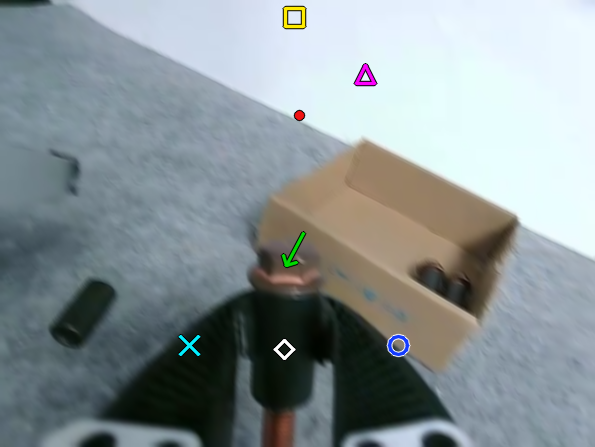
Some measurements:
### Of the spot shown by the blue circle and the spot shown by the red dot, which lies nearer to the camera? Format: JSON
{"answer": "spot shown by the blue circle"}

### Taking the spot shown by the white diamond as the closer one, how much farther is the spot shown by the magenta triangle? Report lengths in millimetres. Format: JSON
{"answer_mm": 342}

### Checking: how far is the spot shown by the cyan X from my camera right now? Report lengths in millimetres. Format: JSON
{"answer_mm": 94}

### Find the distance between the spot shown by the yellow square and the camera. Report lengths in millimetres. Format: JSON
{"answer_mm": 462}

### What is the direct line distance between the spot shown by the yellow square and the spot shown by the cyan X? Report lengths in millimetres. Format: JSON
{"answer_mm": 447}

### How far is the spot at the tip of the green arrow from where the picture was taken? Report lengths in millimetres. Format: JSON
{"answer_mm": 105}

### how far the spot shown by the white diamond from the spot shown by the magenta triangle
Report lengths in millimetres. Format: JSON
{"answer_mm": 398}

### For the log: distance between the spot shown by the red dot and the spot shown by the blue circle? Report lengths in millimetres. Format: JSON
{"answer_mm": 326}

